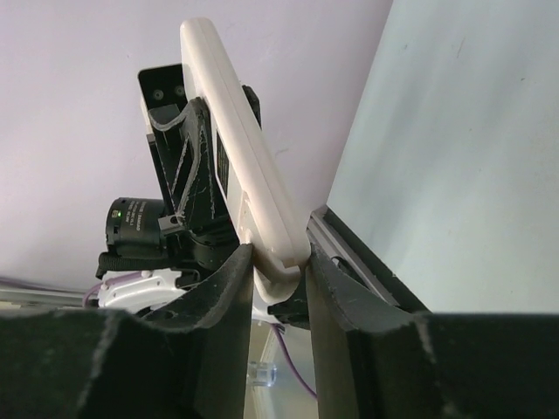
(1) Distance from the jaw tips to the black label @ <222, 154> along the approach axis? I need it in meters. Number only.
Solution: 0.033
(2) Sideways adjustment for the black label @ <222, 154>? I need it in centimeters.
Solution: left by 2.6
